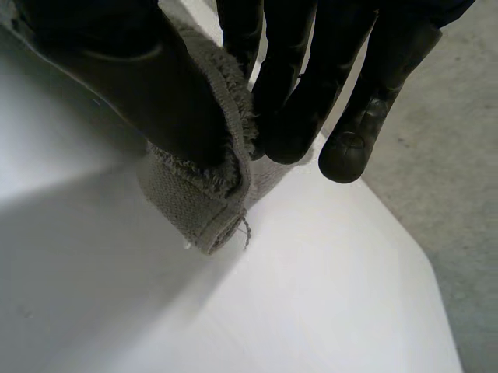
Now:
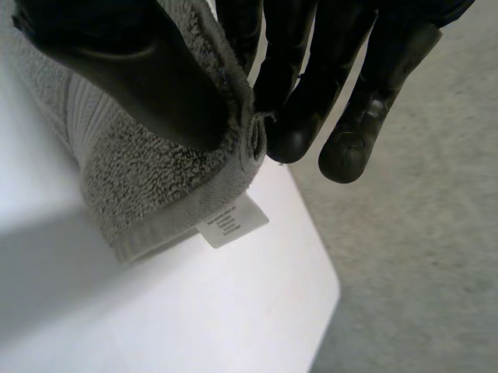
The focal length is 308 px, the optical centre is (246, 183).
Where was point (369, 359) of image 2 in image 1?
[483, 328]
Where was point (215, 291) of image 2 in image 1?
[354, 301]
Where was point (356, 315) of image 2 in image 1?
[454, 284]
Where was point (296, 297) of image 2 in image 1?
[409, 281]
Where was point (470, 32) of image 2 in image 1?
out of view
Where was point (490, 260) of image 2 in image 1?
out of view
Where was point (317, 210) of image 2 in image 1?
[378, 180]
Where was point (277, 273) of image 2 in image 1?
[384, 260]
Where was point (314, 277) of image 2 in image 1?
[408, 253]
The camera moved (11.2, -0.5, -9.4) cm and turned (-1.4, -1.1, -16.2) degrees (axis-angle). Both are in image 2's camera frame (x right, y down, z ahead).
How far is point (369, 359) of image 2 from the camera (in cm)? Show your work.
Match in image 1: (483, 328)
Lens distortion: small
With the camera's turn undone = (483, 328) rotated by (1.4, 1.1, 16.2) degrees = (440, 382)
Parallax in x = 440 - 369 = 71 px
Pixels from centre = 440 - 246 = 194 px
Depth = (focal length * move right - pixels from centre * move ahead) / parallax = (308 * 11.2 - 194 * (-9.4)) / 71 = (3449.6 - (-1823.6)) / 71 = 5273.2 / 71 = 74.3 cm
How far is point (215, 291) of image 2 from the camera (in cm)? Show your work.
Match in image 1: (354, 301)
Lens distortion: small
With the camera's turn undone = (354, 301) rotated by (1.4, 1.1, 16.2) degrees = (323, 319)
Parallax in x = 323 - 215 = 108 px
Pixels from centre = 323 - 246 = 77 px
Depth = (focal length * move right - pixels from centre * move ahead) / parallax = (308 * 11.2 - 77 * (-9.4)) / 108 = (3449.6 - (-723.8)) / 108 = 4173.4 / 108 = 38.6 cm
